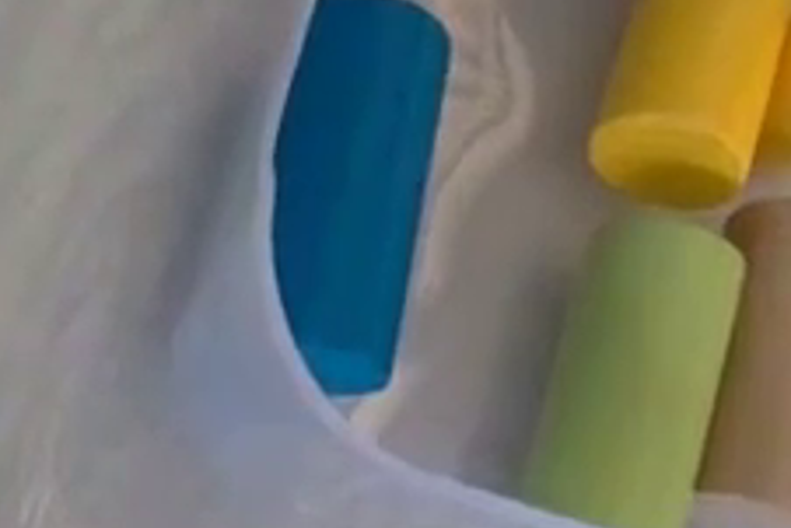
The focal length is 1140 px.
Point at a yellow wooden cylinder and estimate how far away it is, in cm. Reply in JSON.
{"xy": [698, 57], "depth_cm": 20.7}
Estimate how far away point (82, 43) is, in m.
0.196
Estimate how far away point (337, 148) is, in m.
0.176
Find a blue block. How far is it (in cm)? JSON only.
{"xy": [355, 152], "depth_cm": 17.6}
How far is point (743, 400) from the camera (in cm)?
20.5
